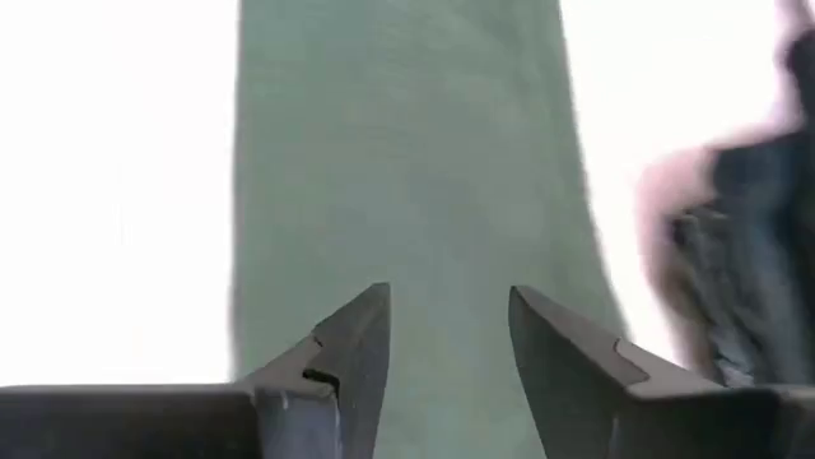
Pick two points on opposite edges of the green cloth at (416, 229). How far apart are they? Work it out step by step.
Actual size: about 19.8 cm
Edges: (236, 229), (591, 229)
Apparent size = 591 - 236 = 355 px
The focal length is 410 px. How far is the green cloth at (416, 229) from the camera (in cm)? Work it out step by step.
Distance = focal length * actual size / apparent size = 410 * 19.8 / 355 = 22.9 cm
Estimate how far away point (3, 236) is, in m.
0.16
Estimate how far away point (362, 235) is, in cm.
20.6
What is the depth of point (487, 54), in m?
0.25
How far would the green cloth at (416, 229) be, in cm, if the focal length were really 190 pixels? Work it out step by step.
Distance = focal length * actual size / apparent size = 190 * 19.8 / 355 = 10.6 cm
